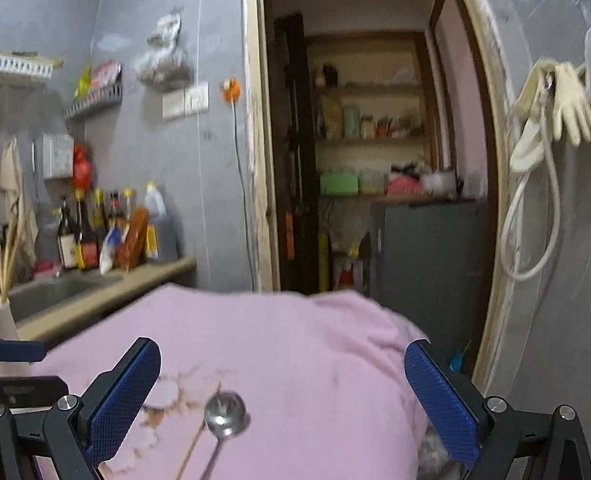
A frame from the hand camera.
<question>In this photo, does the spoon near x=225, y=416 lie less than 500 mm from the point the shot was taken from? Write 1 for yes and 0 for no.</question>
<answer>1</answer>
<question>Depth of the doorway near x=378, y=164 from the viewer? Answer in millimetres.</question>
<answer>1982 mm</answer>
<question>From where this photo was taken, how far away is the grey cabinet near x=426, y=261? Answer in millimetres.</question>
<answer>1076 mm</answer>
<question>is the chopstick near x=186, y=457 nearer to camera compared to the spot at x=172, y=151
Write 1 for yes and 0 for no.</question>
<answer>1</answer>
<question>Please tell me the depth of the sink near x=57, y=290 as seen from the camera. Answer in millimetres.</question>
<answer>712 mm</answer>
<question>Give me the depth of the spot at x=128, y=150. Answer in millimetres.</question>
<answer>894 mm</answer>
